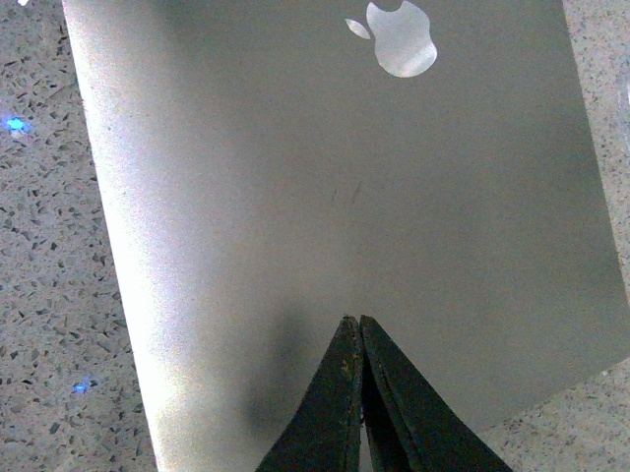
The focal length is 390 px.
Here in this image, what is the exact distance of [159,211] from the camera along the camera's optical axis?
110 millimetres

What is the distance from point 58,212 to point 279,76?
0.078m

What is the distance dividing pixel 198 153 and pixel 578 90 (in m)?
0.183

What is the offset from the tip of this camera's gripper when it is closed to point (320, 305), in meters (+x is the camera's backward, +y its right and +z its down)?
(-0.022, -0.006, -0.002)

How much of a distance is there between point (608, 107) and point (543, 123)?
0.243 feet

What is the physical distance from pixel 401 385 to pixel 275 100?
3.64 inches

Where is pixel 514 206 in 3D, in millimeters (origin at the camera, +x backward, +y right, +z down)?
(-163, 83, -14)

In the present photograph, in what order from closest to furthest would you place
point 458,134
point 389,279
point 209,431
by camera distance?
point 209,431 → point 389,279 → point 458,134

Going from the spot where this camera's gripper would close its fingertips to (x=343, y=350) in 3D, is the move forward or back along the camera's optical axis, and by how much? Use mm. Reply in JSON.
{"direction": "back", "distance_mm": 19}

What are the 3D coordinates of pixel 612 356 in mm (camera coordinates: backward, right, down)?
(-184, 141, 55)

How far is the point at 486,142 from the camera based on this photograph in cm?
16.0

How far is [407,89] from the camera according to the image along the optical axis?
0.147 metres

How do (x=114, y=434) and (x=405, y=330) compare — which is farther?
(x=405, y=330)

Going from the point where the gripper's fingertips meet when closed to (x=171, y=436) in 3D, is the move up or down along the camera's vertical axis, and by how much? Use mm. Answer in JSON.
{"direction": "down", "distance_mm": 31}

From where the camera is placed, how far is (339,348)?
0.082 metres

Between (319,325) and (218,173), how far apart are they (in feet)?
0.182

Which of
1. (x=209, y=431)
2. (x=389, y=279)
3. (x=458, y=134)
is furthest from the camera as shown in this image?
(x=458, y=134)

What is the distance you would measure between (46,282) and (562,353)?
198 mm

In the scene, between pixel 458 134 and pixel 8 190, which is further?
pixel 458 134

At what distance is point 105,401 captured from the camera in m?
0.113

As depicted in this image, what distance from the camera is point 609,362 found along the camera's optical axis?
0.598 ft

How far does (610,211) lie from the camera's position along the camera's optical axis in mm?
208

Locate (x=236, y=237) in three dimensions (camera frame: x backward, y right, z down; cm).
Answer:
(-11.5, -2.3, -0.1)

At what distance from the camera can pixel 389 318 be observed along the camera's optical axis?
0.133m

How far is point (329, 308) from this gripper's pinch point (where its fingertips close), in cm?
2.4

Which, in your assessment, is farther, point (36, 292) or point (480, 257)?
point (480, 257)

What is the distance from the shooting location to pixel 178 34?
0.115 m
